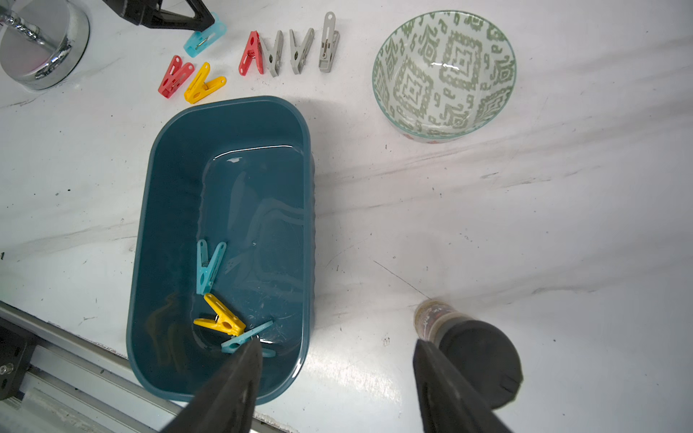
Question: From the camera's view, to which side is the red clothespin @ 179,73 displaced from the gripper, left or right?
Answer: left

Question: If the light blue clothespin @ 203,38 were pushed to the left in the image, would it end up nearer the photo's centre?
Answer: no

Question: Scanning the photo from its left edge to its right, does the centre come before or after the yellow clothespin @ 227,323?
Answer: after

